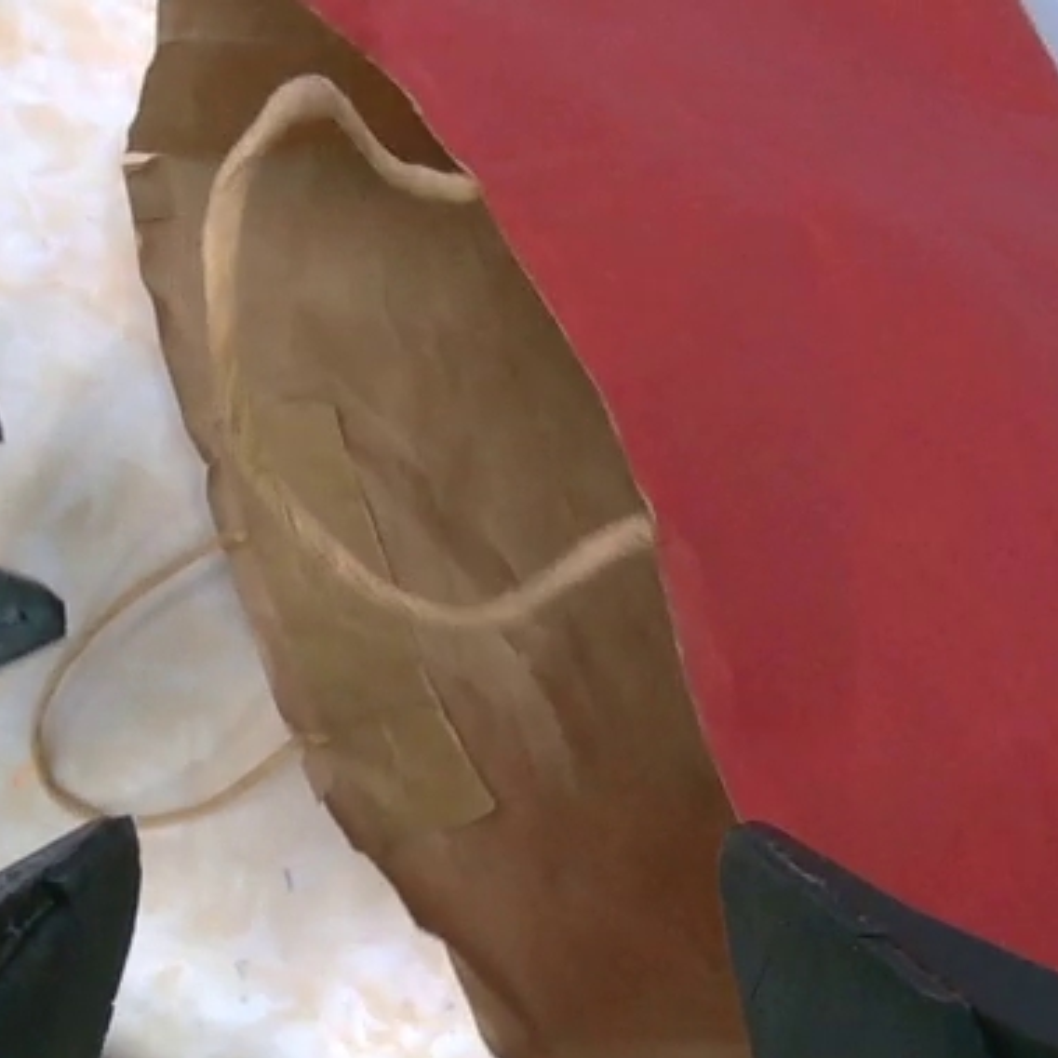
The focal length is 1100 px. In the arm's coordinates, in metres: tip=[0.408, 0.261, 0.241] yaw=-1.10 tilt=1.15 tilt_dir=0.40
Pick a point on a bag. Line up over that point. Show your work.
Bag: at (841, 263)
Going straight down, the gripper lands at: (325, 915)
Error right in the image: about 0.094 m
Error up in the image: about 0.127 m
Image right, in the arm's axes = (cos(yaw), sin(yaw)) = (cos(-1.10), sin(-1.10)) = (0.454, -0.891)
Image up, in the arm's axes = (-sin(yaw), cos(yaw)) = (0.891, 0.454)
Move = error right * image right + error up * image up = 0.094 * (0.454, -0.891) + 0.127 * (0.891, 0.454) = (0.156, -0.026) m
Goal = tip + move = (0.408, 0.261) + (0.156, -0.026) = (0.564, 0.235) m
Distance to move = sqrt(0.156^2 + (-0.026)^2) = 0.158 m
Lined up already (within 0.02 m)? 0.158 >= 0.02, so no
